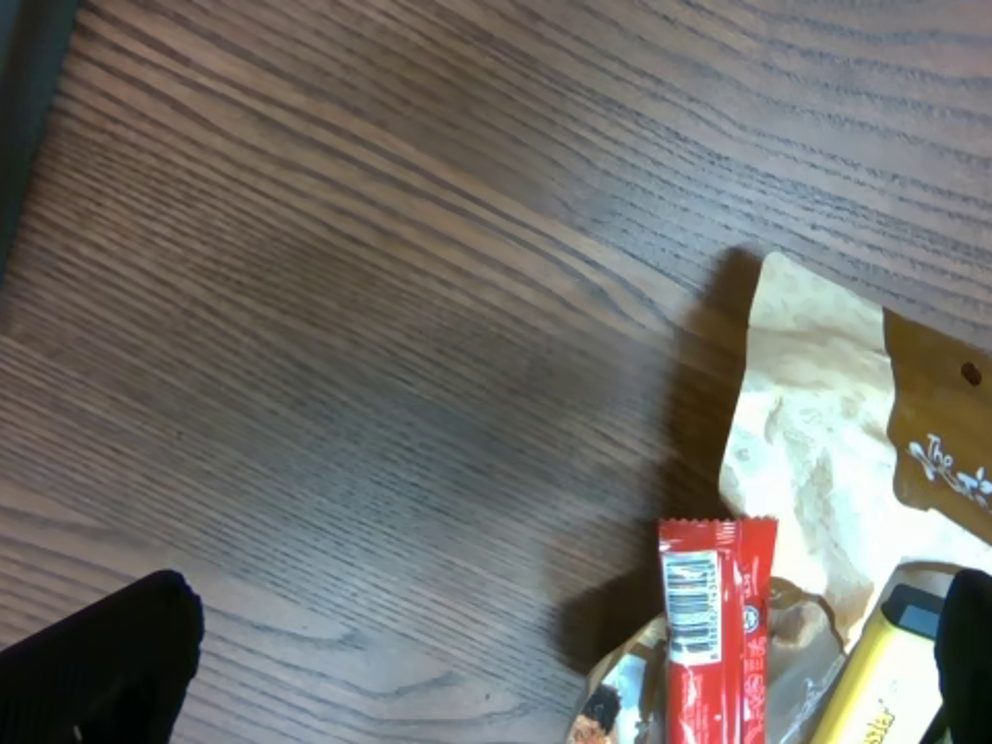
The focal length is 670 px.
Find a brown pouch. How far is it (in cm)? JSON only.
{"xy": [912, 457], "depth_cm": 18.4}
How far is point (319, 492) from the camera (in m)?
0.23
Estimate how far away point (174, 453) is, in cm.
22.4
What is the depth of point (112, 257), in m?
0.21
